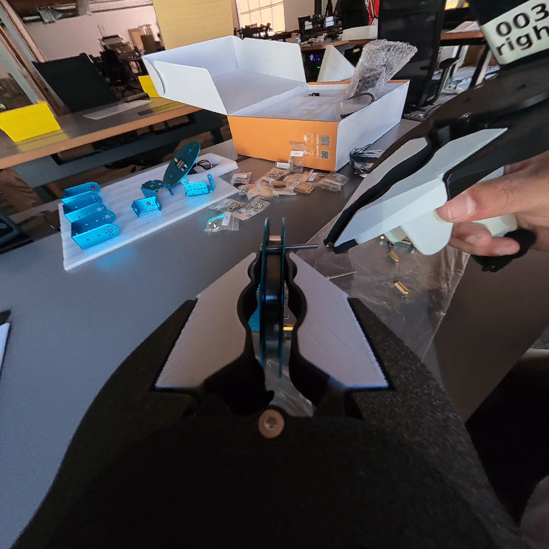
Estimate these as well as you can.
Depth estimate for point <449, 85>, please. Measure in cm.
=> Roughly 327 cm.
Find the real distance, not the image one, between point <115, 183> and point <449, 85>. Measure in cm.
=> Roughly 466 cm.
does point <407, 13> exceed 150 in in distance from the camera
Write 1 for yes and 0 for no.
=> 0
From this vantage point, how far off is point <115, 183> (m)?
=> Roughly 0.56 m.
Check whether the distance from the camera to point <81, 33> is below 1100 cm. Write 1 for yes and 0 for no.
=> 1
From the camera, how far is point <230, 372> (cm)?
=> Roughly 7 cm.
